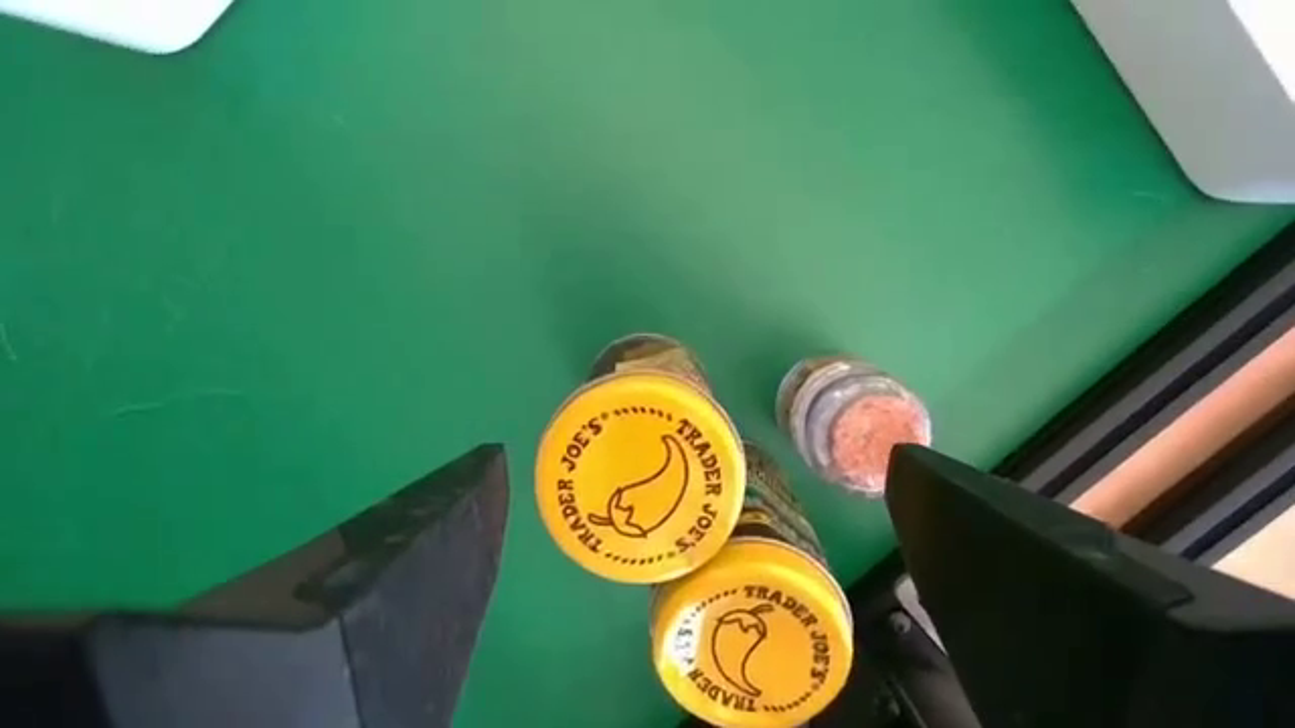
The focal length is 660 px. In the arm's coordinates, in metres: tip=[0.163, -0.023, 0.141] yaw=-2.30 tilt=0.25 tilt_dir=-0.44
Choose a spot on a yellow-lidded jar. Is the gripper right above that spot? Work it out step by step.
Yellow-lidded jar: pixel (640, 464)
Going straight down, the gripper lands at: (705, 433)
Gap right in the image ≈ -0.013 m
Gap up in the image ≈ -0.006 m
Image right, in the arm's axes = (cos(yaw), sin(yaw)) = (cos(-2.30), sin(-2.30)) = (-0.666, -0.746)
Image up, in the arm's axes = (-sin(yaw), cos(yaw)) = (0.746, -0.666)
Move = gap right × image right + gap up × image up = -0.013 × (-0.666, -0.746) + (-0.006) × (0.746, -0.666) = (0.004, 0.014) m
Goal = tip + move = (0.163, -0.023) + (0.004, 0.014) = (0.167, -0.009) m
Distance to move = √(0.004² + 0.014²) = 0.015 m
Lined up (within 0.02 m)? 0.015 < 0.02, so yes
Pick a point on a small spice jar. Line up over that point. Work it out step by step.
Small spice jar: pixel (852, 413)
Going straight down, the gripper lands at: (705, 433)
Gap right in the image ≈ 0.046 m
Gap up in the image ≈ -0.008 m (as if seen from straight overhead; perspective puts the point's pixel above the landing spot)
Image right, in the arm's axes = (cos(yaw), sin(yaw)) = (cos(-2.30), sin(-2.30)) = (-0.666, -0.746)
Image up, in the arm's axes = (-sin(yaw), cos(yaw)) = (0.746, -0.666)
Move = gap right × image right + gap up × image up = 0.046 × (-0.666, -0.746) + (-0.008) × (0.746, -0.666) = (-0.037, -0.029) m
Goal = tip + move = (0.163, -0.023) + (-0.037, -0.029) = (0.126, -0.052) m
Distance to move = √((-0.037)² + (-0.029)²) = 0.047 m
Lined up before moving (within 0.02 m)? 0.047 ≥ 0.02, so no
